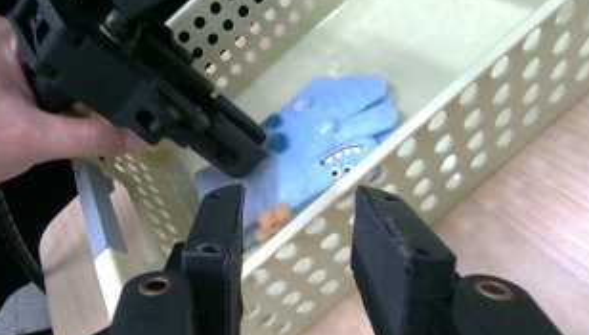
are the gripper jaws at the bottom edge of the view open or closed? they're open
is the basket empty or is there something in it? it's not empty, there's something lying inside it.
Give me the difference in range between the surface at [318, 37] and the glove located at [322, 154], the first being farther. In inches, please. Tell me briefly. The surface at [318, 37] is 3.8 inches farther back.
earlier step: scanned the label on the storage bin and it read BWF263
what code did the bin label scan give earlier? the bin label read BWF263.
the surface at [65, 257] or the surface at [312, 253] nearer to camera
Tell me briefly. The surface at [312, 253].
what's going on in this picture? a hand-held black gripper is reaching into a pale plastic basket with a blue glove that has a cartoon face on it, while another gripper's jaws show at the bottom of the view.
